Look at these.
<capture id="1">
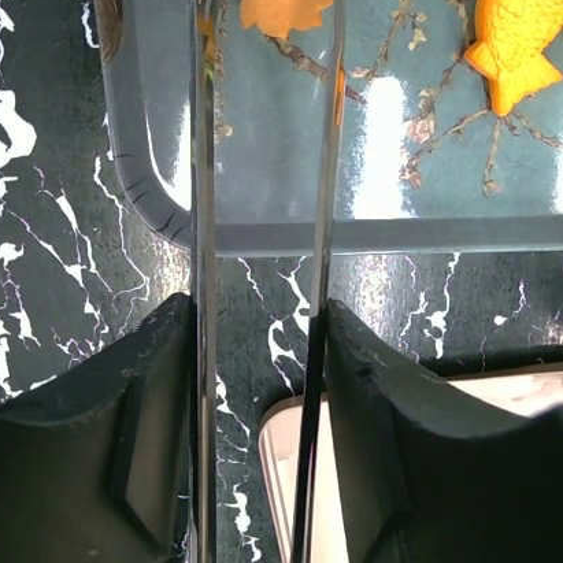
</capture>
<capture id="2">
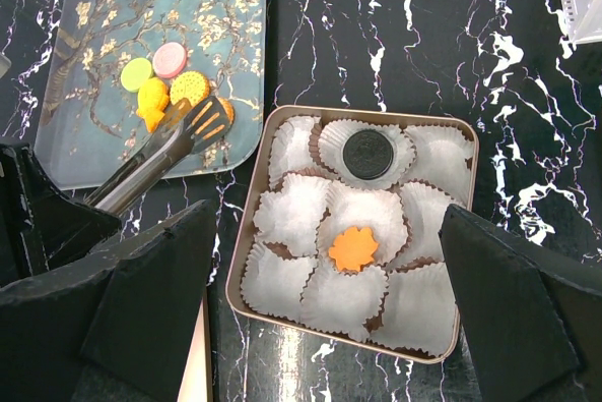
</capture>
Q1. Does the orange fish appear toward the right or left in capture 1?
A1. right

